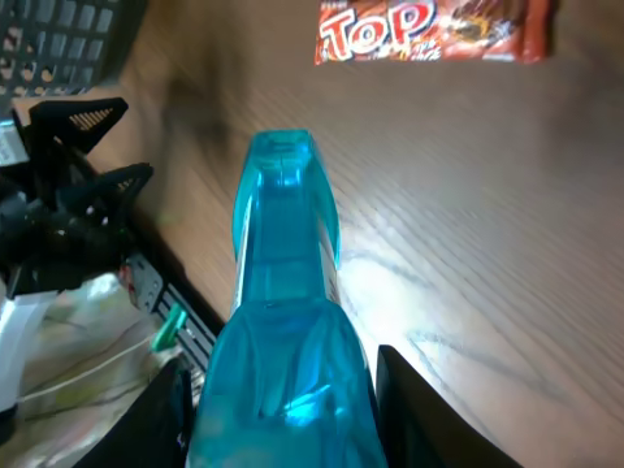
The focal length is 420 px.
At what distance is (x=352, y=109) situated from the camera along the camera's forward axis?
1.187ft

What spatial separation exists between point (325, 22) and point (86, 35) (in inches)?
11.00

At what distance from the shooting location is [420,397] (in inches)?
2.79

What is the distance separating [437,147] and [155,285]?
0.358m

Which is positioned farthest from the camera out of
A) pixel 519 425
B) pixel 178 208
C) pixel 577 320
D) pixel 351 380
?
pixel 178 208

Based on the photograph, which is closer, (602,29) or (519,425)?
(602,29)

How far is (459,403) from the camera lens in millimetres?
352

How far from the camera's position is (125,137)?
1.737 feet

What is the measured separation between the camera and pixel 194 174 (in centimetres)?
47.3

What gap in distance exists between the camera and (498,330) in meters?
0.329

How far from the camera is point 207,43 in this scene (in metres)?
0.433

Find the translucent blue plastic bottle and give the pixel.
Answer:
(281, 299)

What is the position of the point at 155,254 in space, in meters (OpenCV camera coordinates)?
(-0.200, 0.026, 0.520)

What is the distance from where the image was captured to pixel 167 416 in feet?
0.217

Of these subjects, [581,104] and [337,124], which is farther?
[337,124]

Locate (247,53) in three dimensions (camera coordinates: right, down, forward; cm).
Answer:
(-6.4, -17.7, 40.9)

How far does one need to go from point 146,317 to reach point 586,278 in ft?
1.506

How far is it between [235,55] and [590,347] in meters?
0.384
